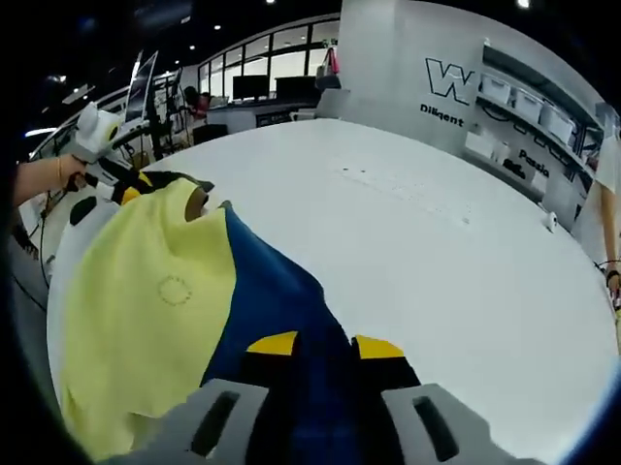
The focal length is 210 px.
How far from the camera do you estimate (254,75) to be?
76.46 inches

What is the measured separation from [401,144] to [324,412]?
0.731m

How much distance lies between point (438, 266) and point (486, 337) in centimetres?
9.3

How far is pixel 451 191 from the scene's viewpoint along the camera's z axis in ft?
1.165

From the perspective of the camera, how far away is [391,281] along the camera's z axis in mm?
175

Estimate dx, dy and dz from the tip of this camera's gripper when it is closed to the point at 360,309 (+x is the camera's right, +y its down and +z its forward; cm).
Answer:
(1.8, -0.3, 2.4)

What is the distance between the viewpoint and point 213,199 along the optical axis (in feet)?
0.845

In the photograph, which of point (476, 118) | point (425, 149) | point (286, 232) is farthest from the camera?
point (476, 118)

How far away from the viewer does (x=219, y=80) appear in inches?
144.92

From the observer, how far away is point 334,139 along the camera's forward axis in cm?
53.9

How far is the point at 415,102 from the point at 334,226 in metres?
2.470

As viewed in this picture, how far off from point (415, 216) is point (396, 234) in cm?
6.1

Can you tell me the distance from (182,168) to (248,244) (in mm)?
360

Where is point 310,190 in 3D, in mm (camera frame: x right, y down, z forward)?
(-18, -75, 286)

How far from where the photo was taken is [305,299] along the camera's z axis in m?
0.144

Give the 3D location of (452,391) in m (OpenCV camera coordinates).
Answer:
(0.095, 0.109, 0.097)

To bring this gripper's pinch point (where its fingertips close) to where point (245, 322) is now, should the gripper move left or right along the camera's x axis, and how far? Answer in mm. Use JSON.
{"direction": "left", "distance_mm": 65}

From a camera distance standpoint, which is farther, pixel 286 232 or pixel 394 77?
pixel 394 77

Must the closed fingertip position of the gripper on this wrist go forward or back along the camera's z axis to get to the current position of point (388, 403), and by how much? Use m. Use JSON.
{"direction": "back", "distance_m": 0.078}

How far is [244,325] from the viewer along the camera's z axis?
12.8 centimetres

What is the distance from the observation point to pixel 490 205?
1.118 feet

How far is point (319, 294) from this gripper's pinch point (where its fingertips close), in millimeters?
29

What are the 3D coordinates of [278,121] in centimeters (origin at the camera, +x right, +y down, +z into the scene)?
(-47.5, -132.3, 191.0)

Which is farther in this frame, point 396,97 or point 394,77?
point 396,97

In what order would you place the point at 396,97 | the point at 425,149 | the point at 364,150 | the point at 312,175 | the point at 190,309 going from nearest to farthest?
the point at 190,309, the point at 312,175, the point at 364,150, the point at 425,149, the point at 396,97
